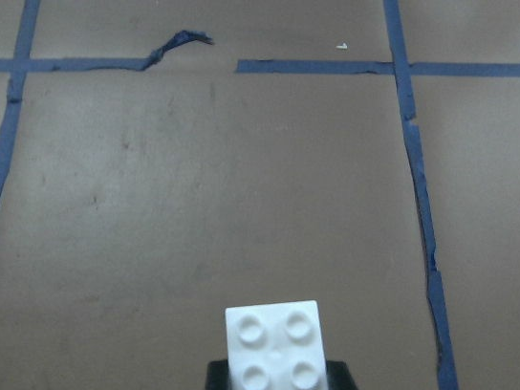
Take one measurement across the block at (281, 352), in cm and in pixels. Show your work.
Actual size ≈ 3.1 cm
Edges: (229, 357), (322, 349)
Apparent size = √((322 − 229)² + (357 − 349)²) = 93 px
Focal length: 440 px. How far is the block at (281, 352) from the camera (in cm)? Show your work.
Distance = focal length × actual size ÷ apparent size = 440 × 3.1 ÷ 93 = 14.7 cm
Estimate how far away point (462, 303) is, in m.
0.232
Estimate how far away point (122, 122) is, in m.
0.264
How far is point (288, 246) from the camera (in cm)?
24.1
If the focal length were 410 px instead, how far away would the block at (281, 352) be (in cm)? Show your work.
Distance = focal length × actual size ÷ apparent size = 410 × 3.1 ÷ 93 = 13.7 cm
